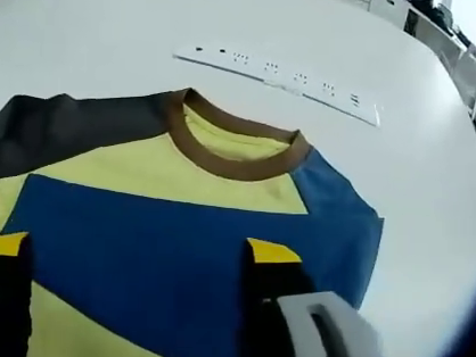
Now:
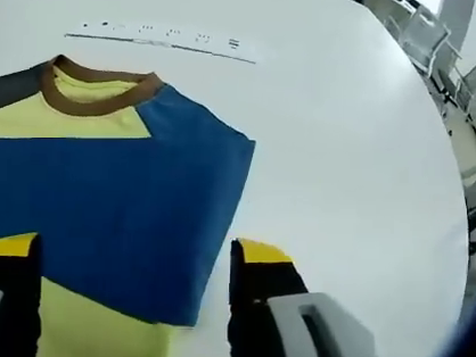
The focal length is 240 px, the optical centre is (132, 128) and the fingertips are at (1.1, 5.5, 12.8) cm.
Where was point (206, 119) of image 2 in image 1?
[349, 193]
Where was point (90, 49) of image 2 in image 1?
[214, 83]
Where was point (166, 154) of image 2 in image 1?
[322, 234]
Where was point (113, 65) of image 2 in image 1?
[248, 111]
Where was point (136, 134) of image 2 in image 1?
[292, 209]
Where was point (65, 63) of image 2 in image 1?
[197, 100]
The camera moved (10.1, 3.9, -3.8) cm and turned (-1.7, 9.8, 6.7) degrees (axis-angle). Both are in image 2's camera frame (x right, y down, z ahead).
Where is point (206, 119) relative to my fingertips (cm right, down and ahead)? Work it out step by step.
In image 1: (349, 193)
Lens distortion: too large to triangulate
Depth by eye ≈ 20.7 cm
Right of the camera ≈ 6.6 cm
Down from the camera ≈ -0.7 cm
From the fingertips = (right, down, depth) − fingertips = (6.6, -0.7, 20.7) − (1.1, 5.5, 12.8) = (5.5, -6.2, 7.9) cm
Would the fingertips close on that exact spot? no
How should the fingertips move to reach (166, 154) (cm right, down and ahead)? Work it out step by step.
In image 1: (322, 234)
Lens distortion: too large to triangulate
Depth by eye ≈ 19.0 cm
Right of the camera = (x − centre x) × depth / focal length = (166 − 132) × 19.0 / 240 = 2.7 cm
Down from the camera = (y − centre y) × depth / focal length = (154 − 128) × 19.0 / 240 = 2.1 cm
From the fingertips = (right, down, depth) − fingertips = (2.7, 2.1, 19.0) − (1.1, 5.5, 12.8) = (1.6, -3.4, 6.2) cm
Would the fingertips close on that exact spot? no
